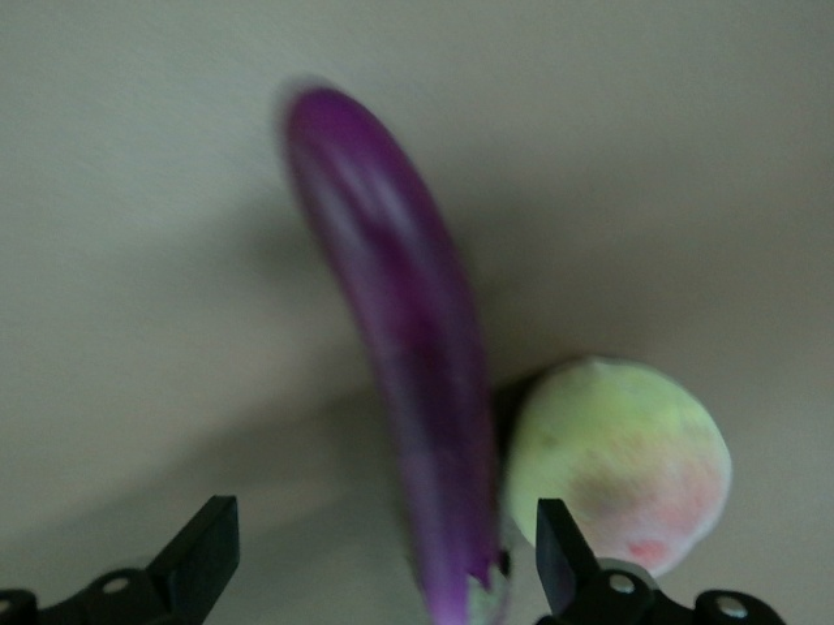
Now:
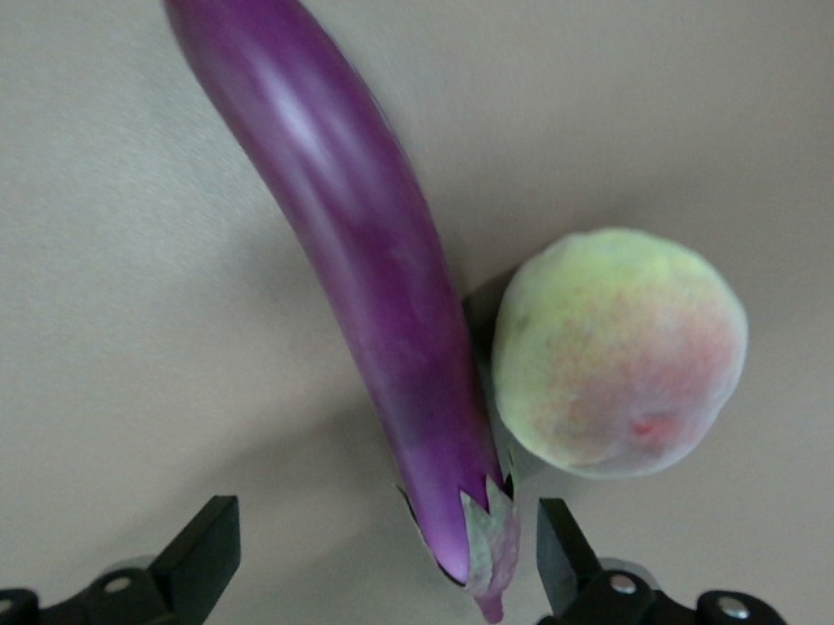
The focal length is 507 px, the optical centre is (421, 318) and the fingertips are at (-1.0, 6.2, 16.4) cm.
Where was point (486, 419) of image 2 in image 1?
[497, 510]
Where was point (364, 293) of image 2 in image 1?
[416, 405]
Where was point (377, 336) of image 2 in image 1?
[422, 443]
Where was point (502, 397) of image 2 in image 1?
[514, 494]
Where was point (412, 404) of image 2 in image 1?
[441, 499]
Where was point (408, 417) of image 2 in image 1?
[435, 509]
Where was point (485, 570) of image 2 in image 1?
out of view
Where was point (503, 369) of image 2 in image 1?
[520, 471]
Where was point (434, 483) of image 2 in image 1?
[445, 563]
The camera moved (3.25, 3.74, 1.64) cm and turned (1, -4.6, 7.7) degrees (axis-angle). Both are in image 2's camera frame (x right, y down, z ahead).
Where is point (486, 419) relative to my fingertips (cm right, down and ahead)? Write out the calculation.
Match in image 1: (497, 510)
Lens distortion: small
Corrected for the turn = (497, 510) rotated by (-1, 4.6, -7.7) degrees = (566, 509)
Parallax in y = 509 - 419 = 90 px
Pixels from centre = 509 - 318 = 191 px
Depth = (focal length * move down - pixels from centre * move ahead) / parallax = (507 * 3.74 - 191 * 1.64) / 90 = (1896.18 - 313.24) / 90 = 1582.94 / 90 = 17.6 cm
Right of the camera = (x - centre x) * depth / focal length = (486 - 421) * 17.6 / 507 = 2.3 cm
Down from the camera = (y - centre y) * depth / focal length = (419 - 318) * 17.6 / 507 = 3.5 cm
Offset = (right, down, depth) - fingertips = (2.3, 3.5, 17.6) - (-1.0, 6.2, 16.4) = (3.3, -2.7, 1.2) cm
Between the fingers? no
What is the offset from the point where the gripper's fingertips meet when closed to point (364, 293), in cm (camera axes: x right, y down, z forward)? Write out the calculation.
Match in image 1: (416, 405)
Lens distortion: small
Corrected for the turn = (416, 405) rotated by (-1, 4.6, -7.7) degrees = (469, 412)
Parallax in y = 412 - 293 = 119 px
Pixels from centre = 412 - 318 = 94 px
Depth = (focal length * move down - pixels from centre * move ahead) / parallax = (507 * 3.74 - 94 * 1.64) / 119 = (1896.18 - 154.16) / 119 = 1742.02 / 119 = 14.6 cm
Right of the camera = (x - centre x) * depth / focal length = (364 - 421) * 14.6 / 507 = -1.6 cm
Down from the camera = (y - centre y) * depth / focal length = (293 - 318) * 14.6 / 507 = -0.7 cm
Offset = (right, down, depth) - fingertips = (-1.6, -0.7, 14.6) - (-1.0, 6.2, 16.4) = (-0.6, -6.9, -1.8) cm
Between the fingers? no
